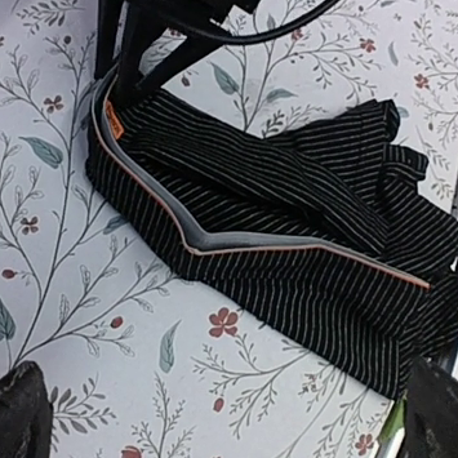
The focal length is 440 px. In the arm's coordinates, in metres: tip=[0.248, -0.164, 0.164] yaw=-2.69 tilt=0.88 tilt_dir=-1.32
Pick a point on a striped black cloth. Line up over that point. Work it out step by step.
Striped black cloth: pixel (305, 222)
Going straight down, the gripper lands at: (162, 365)
Gap right in the picture: about 0.085 m
Gap up in the picture: about 0.088 m
Picture right, in the arm's axes = (cos(yaw), sin(yaw)) = (cos(-2.69), sin(-2.69)) = (-0.900, -0.436)
Picture up, in the arm's axes = (-sin(yaw), cos(yaw)) = (0.436, -0.900)
Move = gap right * picture right + gap up * picture up = 0.085 * (-0.900, -0.436) + 0.088 * (0.436, -0.900) = (-0.038, -0.116) m
New position = tip + move = (0.248, -0.164) + (-0.038, -0.116) = (0.210, -0.280) m
Length of the move = sqrt((-0.038)^2 + (-0.116)^2) = 0.122 m
Lined up before moving (within 0.02 m)? 0.122 >= 0.02, so no
